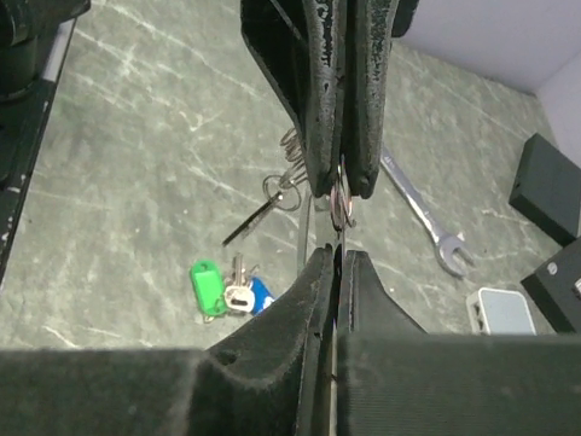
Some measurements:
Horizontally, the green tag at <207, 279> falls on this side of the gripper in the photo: left
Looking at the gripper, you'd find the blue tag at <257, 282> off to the left in this shot.
